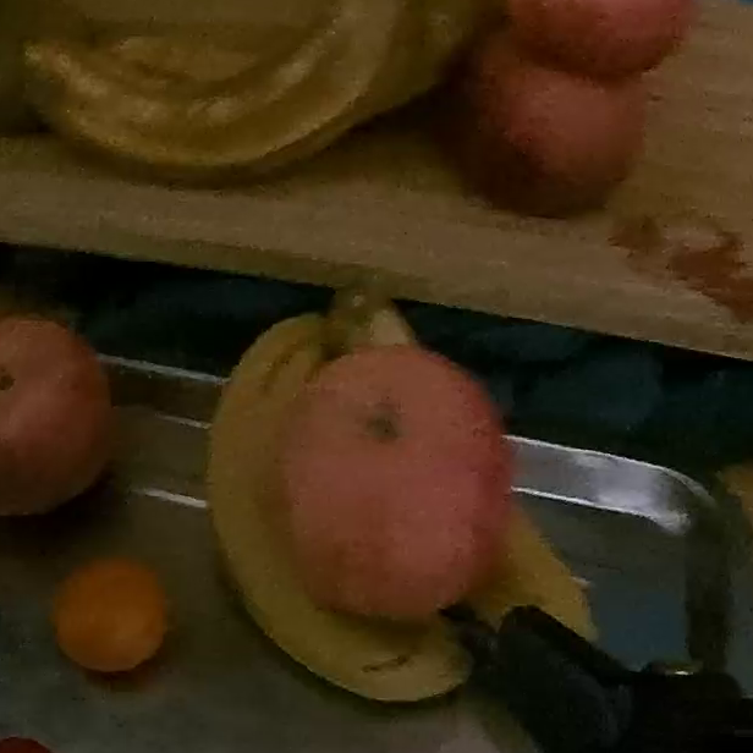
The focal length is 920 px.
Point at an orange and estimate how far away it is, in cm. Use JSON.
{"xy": [109, 615], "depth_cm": 24.9}
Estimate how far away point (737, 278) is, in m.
0.27
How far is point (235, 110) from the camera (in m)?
0.30
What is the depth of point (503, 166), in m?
0.29
